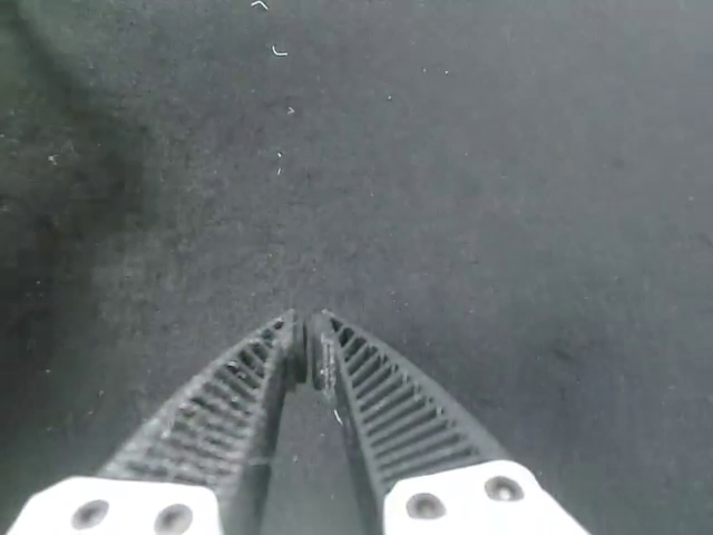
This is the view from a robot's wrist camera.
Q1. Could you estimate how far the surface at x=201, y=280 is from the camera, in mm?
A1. 187 mm.

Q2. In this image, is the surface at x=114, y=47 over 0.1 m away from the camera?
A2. Yes.

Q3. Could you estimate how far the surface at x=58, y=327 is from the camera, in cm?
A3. 17.3 cm.

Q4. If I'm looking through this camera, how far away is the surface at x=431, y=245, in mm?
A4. 207 mm.

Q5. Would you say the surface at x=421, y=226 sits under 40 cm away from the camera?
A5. Yes.

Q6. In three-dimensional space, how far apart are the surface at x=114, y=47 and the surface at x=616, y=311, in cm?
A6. 24.4 cm.

